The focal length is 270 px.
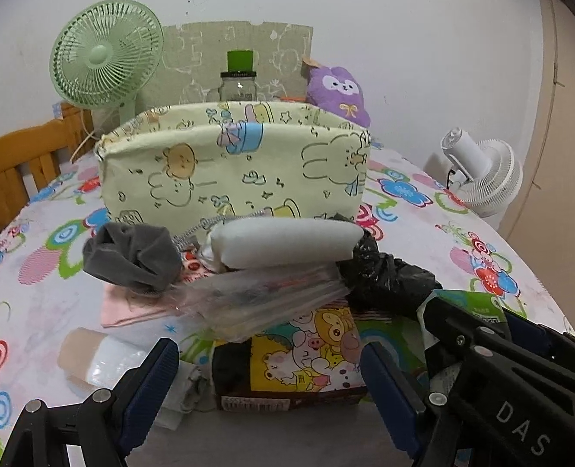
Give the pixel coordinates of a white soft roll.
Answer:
(287,243)

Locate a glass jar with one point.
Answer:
(238, 83)

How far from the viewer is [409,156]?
0.782 meters

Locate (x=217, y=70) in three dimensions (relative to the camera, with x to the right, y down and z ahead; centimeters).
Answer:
(-15.8, -40.1, 54.1)

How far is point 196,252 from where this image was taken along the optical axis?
18.7cm

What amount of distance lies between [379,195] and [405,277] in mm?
189

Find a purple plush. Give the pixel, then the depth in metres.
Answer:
(337, 91), 0.530 metres

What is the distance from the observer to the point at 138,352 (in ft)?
0.358

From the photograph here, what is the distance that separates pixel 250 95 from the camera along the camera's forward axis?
1.570 ft

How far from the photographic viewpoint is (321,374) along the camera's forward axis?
0.105 meters

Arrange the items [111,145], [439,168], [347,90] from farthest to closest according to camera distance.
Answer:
[439,168] > [347,90] > [111,145]

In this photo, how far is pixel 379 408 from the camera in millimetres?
80

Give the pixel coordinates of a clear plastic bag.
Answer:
[261,297]

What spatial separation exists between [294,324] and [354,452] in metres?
0.072

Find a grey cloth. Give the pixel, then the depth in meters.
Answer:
[131, 255], 0.113 meters

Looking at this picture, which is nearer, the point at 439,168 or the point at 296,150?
the point at 296,150

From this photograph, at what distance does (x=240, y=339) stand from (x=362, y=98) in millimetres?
624

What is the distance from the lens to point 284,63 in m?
0.566

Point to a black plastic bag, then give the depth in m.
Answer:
[386, 271], 0.163 m

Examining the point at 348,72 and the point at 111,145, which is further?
the point at 348,72

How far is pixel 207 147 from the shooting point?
15.5 cm

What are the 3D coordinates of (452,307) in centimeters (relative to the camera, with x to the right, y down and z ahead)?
(8.0, 3.2, 10.6)

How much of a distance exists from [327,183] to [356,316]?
3.73 inches
